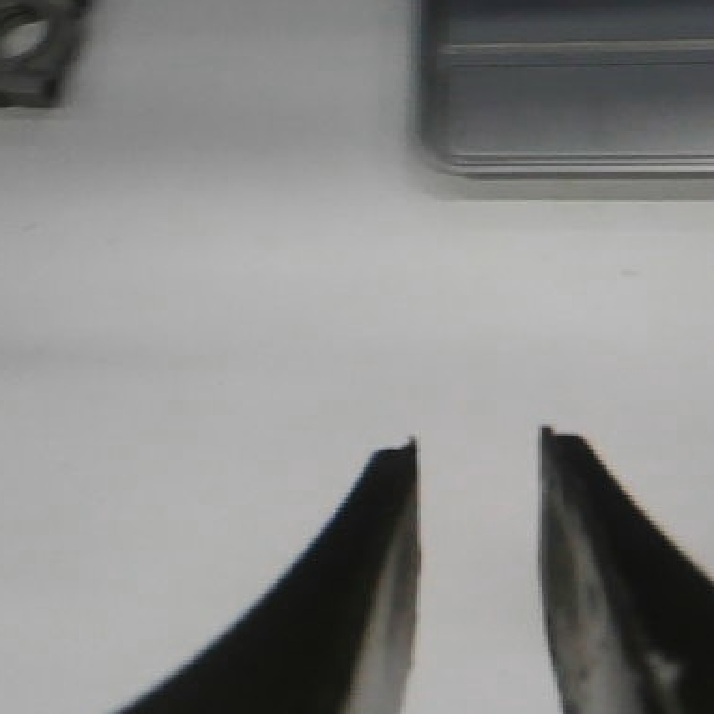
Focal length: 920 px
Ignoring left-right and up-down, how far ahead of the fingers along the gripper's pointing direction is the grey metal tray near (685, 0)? 24.8 cm
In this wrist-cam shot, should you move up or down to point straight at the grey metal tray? Up
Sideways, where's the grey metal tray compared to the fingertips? Right: 7.6 cm
